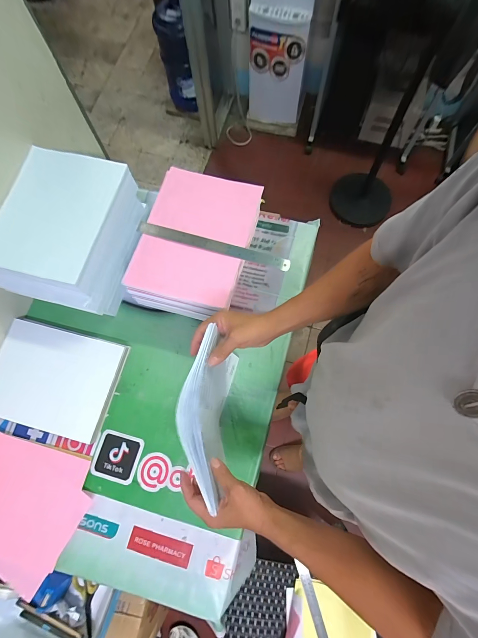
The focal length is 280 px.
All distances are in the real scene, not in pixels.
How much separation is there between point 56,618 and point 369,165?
236.4 centimetres

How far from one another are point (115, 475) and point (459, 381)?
0.628 m

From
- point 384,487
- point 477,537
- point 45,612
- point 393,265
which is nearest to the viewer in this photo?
point 477,537

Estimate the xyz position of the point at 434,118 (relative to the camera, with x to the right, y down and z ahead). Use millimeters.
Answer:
(1032, -1007, 1617)

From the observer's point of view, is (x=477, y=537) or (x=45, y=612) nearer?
(x=477, y=537)

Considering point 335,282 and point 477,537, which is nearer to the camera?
point 477,537

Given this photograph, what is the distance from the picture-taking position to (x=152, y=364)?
0.646 m

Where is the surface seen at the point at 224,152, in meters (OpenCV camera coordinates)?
(-0.070, -0.934, 1.861)

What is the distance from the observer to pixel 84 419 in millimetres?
595

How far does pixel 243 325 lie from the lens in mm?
441

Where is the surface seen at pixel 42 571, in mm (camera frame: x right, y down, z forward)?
(-381, 498, 502)

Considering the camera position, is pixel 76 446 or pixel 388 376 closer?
pixel 388 376

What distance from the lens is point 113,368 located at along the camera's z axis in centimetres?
63.4

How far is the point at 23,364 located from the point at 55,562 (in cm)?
41.0

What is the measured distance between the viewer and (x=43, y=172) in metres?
0.649

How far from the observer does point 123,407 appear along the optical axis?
0.616 m

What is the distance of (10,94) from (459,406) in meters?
0.860

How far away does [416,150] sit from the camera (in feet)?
5.393

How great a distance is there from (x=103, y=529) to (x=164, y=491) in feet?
0.453

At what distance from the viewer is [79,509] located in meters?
0.540

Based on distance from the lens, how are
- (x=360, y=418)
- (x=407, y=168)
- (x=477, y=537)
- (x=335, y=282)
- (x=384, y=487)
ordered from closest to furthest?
(x=477, y=537) → (x=384, y=487) → (x=360, y=418) → (x=335, y=282) → (x=407, y=168)

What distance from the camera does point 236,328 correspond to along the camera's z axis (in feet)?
1.432

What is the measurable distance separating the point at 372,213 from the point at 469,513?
1775 mm
